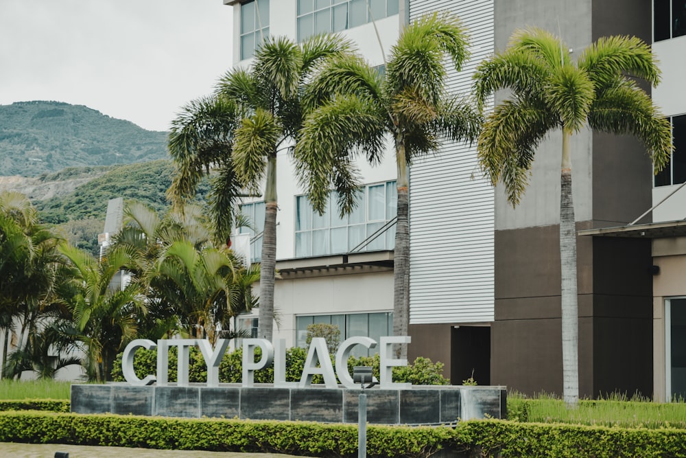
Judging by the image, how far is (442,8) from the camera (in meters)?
30.1

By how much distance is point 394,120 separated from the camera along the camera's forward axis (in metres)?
23.3

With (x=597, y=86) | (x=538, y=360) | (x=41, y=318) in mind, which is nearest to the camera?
(x=597, y=86)

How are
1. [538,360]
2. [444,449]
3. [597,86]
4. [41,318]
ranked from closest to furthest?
[444,449] → [597,86] → [538,360] → [41,318]

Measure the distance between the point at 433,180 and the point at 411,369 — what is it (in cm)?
960

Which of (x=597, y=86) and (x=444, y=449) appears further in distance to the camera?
(x=597, y=86)

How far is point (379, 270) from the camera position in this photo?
105 ft

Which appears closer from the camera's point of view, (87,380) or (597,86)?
(597,86)

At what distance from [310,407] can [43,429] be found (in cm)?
630

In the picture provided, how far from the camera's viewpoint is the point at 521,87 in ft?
70.0

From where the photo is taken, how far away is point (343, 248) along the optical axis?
34.1 m

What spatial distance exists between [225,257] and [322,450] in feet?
35.6

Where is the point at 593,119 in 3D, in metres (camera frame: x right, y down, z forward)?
(6.06, -2.65, 21.88)

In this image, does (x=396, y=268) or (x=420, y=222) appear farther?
(x=420, y=222)

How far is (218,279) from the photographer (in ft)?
88.0

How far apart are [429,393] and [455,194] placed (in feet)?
40.7

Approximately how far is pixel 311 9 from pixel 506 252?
14679mm

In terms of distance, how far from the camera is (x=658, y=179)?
25.6 m

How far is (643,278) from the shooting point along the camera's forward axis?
2528 cm

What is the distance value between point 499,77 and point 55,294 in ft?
56.7

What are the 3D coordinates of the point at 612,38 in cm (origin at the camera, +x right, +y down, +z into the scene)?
(656, -464, 2202)

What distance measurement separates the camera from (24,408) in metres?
23.4

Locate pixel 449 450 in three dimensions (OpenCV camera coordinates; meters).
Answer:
(1.97, 4.08, 16.72)
